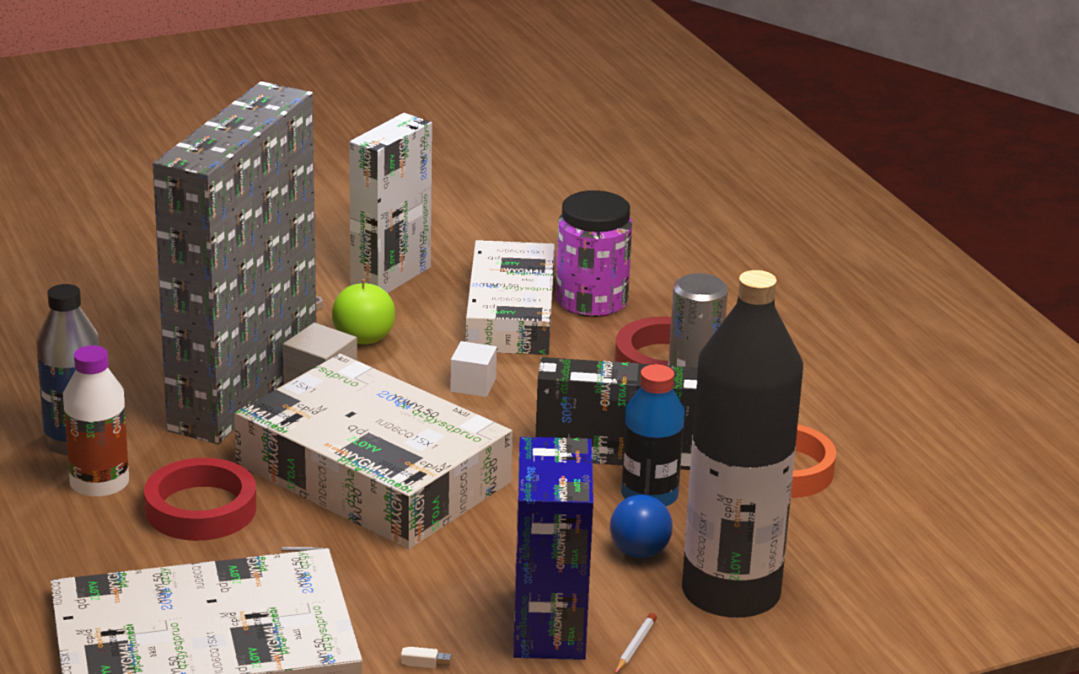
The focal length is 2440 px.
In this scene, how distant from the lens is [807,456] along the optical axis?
235.3 centimetres

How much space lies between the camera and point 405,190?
8.451 feet

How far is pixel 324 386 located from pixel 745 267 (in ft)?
1.894

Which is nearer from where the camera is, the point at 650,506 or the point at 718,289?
the point at 650,506

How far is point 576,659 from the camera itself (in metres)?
2.061

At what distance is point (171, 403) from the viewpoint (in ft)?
7.668

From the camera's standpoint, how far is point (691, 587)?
83.90 inches

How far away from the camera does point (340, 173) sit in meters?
2.861

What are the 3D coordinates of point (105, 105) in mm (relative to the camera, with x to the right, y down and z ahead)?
(-534, -285, 3005)

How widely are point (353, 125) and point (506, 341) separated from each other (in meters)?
0.577

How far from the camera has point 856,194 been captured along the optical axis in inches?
112.40

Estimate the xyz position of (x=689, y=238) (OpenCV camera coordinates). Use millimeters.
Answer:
(168, -110, 2743)

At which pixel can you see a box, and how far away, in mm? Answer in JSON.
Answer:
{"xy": [373, 449], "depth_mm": 2230}

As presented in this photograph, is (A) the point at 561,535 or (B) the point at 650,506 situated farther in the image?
(B) the point at 650,506

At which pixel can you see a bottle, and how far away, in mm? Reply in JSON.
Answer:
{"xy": [653, 438], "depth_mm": 2228}

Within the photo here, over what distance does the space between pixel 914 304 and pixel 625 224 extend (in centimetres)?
33.3

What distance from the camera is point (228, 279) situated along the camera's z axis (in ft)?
7.475

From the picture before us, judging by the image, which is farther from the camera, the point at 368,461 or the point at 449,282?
the point at 449,282

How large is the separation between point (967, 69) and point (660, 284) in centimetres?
225.6
